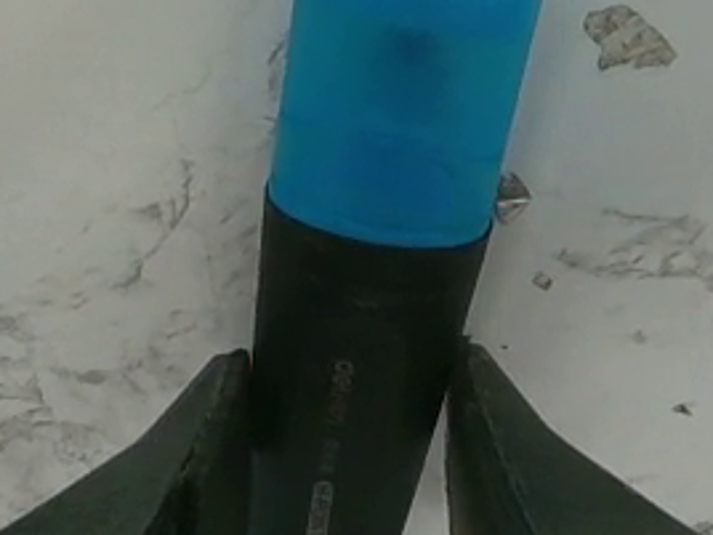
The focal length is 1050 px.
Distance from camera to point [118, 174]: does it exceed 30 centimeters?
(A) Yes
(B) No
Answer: (B) No
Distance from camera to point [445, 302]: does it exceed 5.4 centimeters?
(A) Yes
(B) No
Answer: (A) Yes
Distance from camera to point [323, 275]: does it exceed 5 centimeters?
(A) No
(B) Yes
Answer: (B) Yes
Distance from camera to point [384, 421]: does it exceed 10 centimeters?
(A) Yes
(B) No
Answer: (A) Yes
